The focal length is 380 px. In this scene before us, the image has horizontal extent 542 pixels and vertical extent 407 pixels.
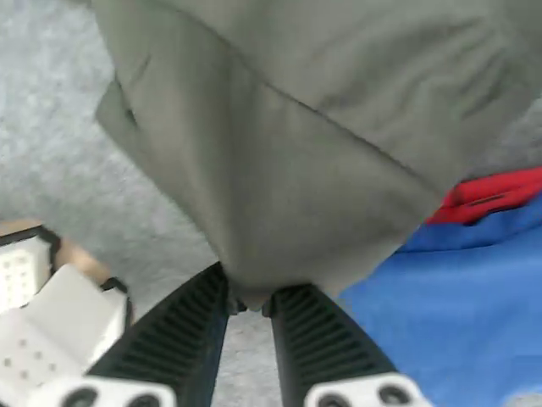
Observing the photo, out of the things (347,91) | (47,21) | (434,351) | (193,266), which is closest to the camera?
(347,91)

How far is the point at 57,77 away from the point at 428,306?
224mm

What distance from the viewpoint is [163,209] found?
0.22 metres

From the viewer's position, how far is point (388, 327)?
0.21 metres

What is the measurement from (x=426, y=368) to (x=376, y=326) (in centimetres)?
4.0

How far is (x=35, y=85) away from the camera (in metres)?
0.19

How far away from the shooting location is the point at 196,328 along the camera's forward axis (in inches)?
3.80

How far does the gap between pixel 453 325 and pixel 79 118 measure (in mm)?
227

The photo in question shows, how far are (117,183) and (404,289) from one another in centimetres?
16.6

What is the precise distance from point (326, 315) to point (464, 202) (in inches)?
5.62

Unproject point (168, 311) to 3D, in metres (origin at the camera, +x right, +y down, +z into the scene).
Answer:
(-0.029, 0.028, 0.100)

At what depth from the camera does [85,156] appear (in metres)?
0.21

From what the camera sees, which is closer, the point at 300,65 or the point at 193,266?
the point at 300,65

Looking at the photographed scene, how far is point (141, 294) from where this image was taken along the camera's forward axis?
247 mm

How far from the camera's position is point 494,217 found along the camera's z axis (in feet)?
0.61

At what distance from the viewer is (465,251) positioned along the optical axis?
182 mm

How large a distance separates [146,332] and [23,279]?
17.3 centimetres

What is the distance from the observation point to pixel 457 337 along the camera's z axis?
21.0cm

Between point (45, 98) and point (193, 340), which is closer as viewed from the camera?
point (193, 340)

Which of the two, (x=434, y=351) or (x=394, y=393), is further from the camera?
(x=434, y=351)

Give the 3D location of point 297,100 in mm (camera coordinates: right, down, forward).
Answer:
(8, -43, 158)

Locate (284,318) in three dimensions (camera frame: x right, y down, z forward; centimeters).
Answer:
(0.1, 3.1, 10.3)

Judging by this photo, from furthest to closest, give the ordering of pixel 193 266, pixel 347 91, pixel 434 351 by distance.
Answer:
pixel 193 266
pixel 434 351
pixel 347 91
